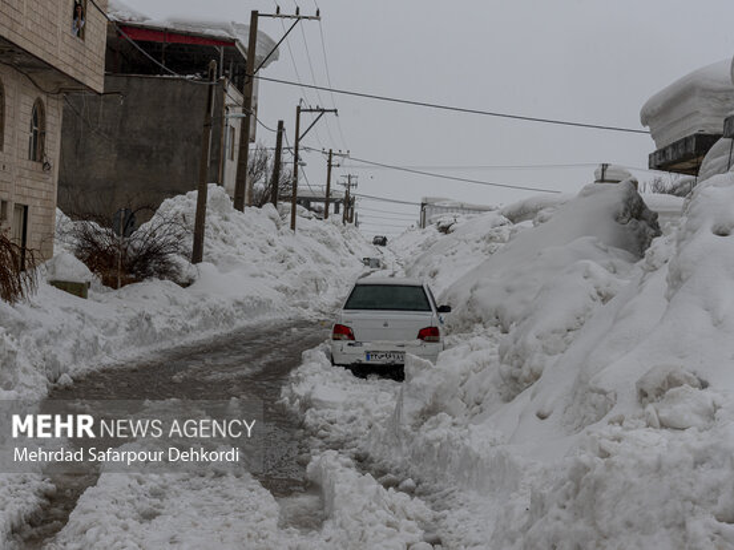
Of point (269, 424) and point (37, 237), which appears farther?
point (37, 237)

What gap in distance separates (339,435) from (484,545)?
12.3 ft

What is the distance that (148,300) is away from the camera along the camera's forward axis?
58.9 ft

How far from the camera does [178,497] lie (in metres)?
6.18

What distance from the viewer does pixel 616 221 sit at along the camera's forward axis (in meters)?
14.8

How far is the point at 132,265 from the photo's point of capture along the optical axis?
807 inches

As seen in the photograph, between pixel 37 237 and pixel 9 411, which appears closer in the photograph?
pixel 9 411

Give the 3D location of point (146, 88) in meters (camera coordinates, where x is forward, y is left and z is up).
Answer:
(37.57, 10.03, 8.52)

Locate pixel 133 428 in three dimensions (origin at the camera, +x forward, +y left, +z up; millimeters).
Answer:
(8430, 2386, -1571)

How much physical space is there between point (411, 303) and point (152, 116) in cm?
2828

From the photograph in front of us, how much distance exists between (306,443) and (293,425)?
0.89m

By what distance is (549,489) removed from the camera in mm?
4500

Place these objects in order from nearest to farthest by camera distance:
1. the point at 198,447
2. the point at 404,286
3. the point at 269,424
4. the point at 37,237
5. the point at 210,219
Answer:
the point at 198,447 → the point at 269,424 → the point at 404,286 → the point at 37,237 → the point at 210,219

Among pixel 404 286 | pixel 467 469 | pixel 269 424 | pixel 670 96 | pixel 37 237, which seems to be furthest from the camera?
pixel 37 237

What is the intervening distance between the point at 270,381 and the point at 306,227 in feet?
137

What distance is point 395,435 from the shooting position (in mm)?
7895

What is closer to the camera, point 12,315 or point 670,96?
point 12,315

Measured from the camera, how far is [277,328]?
20508mm

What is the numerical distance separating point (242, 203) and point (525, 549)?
105ft

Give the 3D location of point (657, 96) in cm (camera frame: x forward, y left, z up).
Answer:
(1605, -572, 352)

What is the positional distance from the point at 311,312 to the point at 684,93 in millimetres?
14441

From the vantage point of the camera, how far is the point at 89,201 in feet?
125

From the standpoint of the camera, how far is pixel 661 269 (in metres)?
7.83
